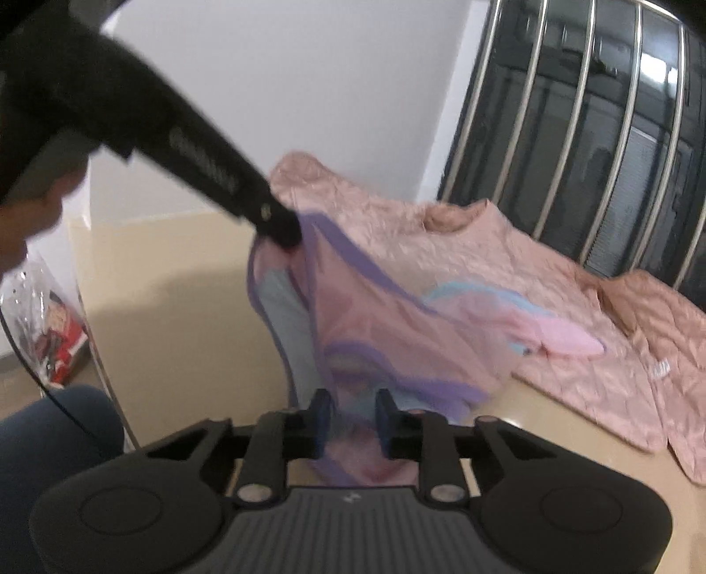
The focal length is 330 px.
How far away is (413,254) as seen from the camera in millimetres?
481

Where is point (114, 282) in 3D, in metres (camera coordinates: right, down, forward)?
(-0.233, -0.037, 0.257)

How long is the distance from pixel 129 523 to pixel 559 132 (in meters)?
1.007

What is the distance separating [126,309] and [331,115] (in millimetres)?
547

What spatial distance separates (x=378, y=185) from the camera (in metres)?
0.806

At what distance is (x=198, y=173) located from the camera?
75 millimetres

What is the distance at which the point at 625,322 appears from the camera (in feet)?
1.639

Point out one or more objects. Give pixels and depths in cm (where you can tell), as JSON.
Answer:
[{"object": "garment", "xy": [388, 327]}, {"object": "quilted jacket", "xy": [508, 261], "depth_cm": 61.6}, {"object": "hem", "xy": [309, 259]}]

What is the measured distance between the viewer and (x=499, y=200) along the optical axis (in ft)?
2.440

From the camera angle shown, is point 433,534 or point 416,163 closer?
point 433,534

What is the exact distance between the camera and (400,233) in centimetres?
55.1

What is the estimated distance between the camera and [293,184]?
0.586m

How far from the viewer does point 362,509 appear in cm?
5.2

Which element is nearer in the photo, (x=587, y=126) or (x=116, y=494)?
(x=116, y=494)

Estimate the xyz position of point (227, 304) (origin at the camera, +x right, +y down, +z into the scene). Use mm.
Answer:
(-111, -14, 275)

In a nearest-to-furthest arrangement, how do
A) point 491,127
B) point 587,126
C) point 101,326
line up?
point 101,326 < point 587,126 < point 491,127

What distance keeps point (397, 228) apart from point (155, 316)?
419 millimetres

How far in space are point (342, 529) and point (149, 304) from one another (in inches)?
10.49
